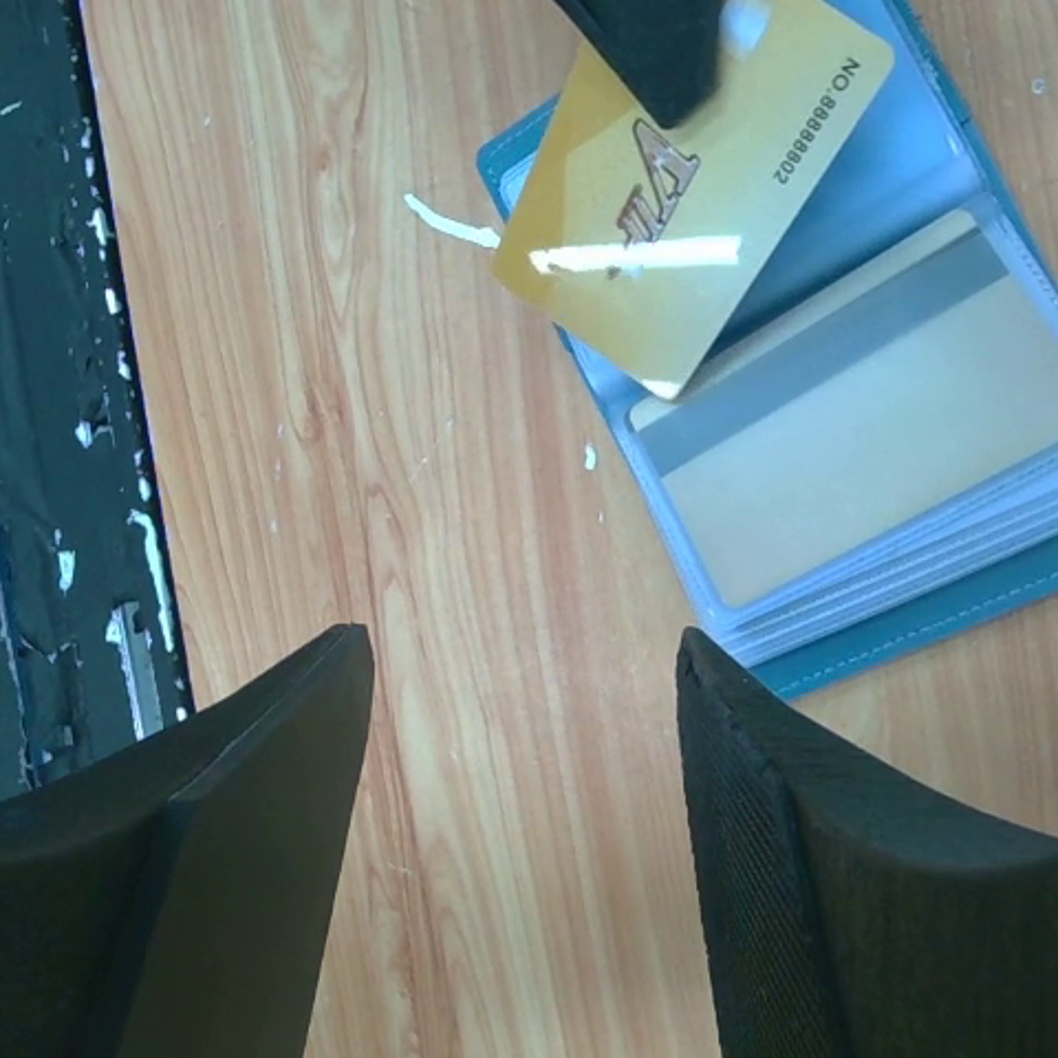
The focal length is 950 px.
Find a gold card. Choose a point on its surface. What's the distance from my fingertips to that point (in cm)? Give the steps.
Where the fingertips would meet: at (513, 648), depth ≈ 14.9 cm
Gold card: at (706, 199), depth ≈ 19.1 cm
Forward = object depth − fingertip depth = 19.1 − 14.9 = 4.2 cm
Right of the fingertips ≈ 3.7 cm
Down from the fingertips ≈ -8.5 cm
Total distance = √(forward² + right² + down²) = √(4.2² + 3.7² + (-8.5)²) = 10.2 cm
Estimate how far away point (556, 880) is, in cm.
25.8
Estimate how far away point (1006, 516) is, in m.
0.20
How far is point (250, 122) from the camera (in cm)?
26.8
